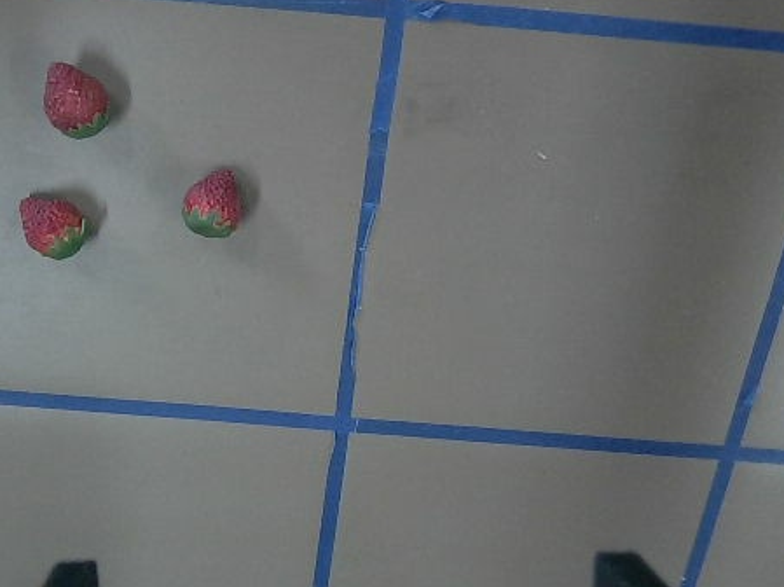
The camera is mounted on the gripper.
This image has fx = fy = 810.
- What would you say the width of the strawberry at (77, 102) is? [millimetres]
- 31 millimetres.
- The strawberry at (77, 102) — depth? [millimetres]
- 395 millimetres.
